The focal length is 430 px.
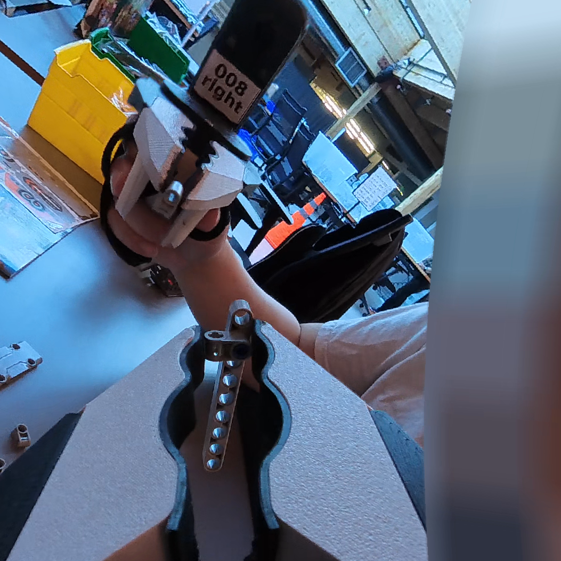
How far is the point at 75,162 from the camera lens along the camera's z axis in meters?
0.64

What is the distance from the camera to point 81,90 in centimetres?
59.5

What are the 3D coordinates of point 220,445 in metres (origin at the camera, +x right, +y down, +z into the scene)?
(-0.022, 0.061, 0.146)

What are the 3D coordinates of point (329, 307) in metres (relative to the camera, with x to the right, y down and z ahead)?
(0.144, 0.098, 1.376)

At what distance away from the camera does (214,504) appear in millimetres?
355

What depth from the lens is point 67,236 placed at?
0.48 metres

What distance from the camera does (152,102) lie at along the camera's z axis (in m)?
0.25

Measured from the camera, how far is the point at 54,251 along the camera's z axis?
1.462 ft

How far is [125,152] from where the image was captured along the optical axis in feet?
0.86

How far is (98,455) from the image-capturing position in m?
0.07

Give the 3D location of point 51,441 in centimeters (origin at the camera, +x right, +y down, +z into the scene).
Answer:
(-4.7, 3.3, 7.8)

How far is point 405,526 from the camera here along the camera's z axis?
0.218 feet
